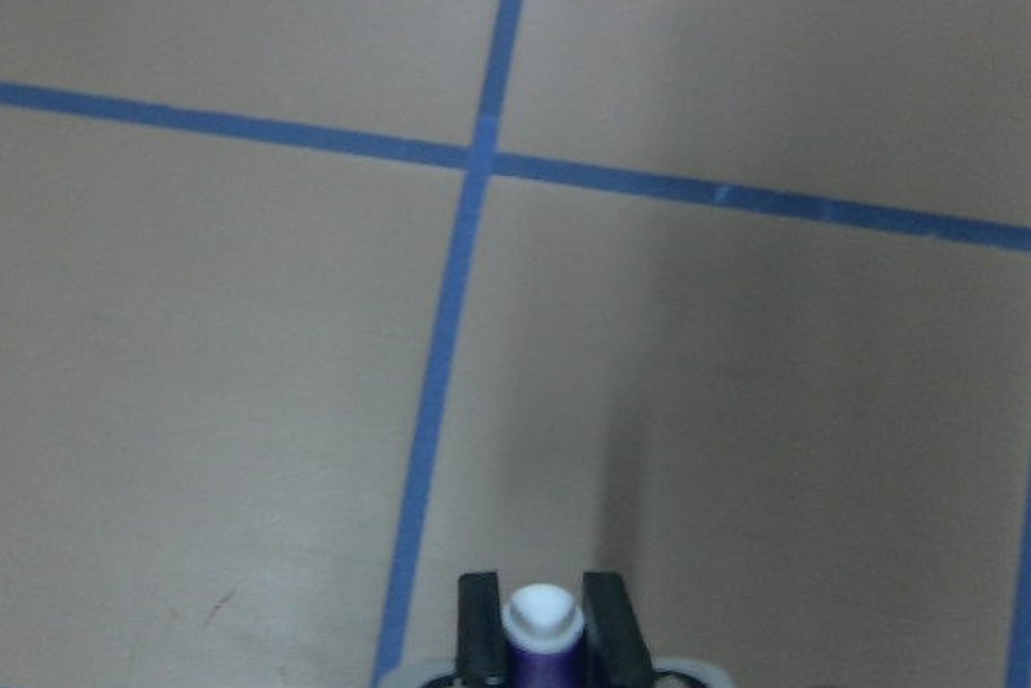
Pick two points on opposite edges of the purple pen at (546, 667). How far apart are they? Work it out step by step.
True size ≈ 1.1 cm
Opposite edges: (510, 669), (583, 666)
Size in the image = √((583 − 510)² + (669 − 666)²) = 73 px
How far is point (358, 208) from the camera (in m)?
0.342
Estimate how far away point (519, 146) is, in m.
0.342
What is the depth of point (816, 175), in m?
0.336
